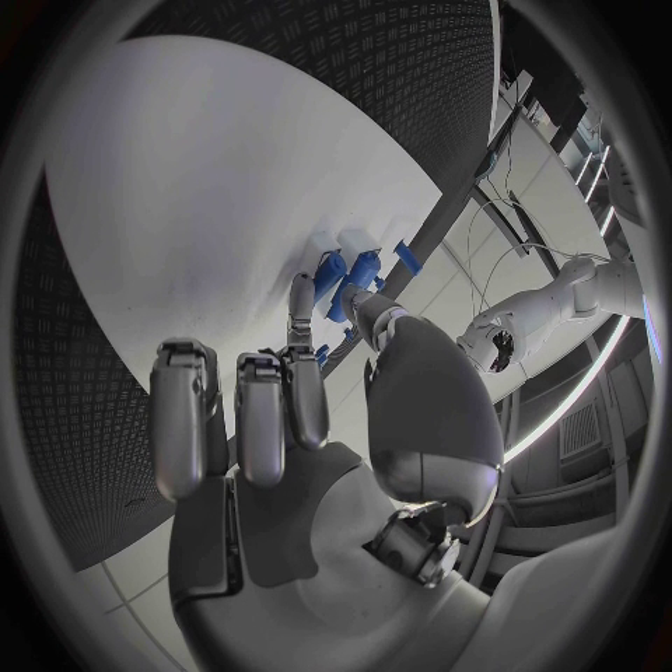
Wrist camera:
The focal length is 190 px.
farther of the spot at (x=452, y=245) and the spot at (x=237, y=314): The spot at (x=452, y=245)
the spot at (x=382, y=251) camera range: 21.9 centimeters
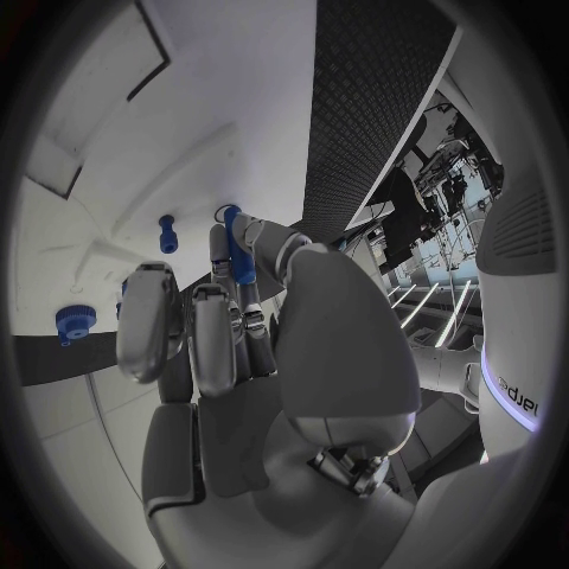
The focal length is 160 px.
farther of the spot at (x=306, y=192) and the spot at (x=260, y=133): The spot at (x=306, y=192)
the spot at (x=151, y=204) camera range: 7.9 centimeters
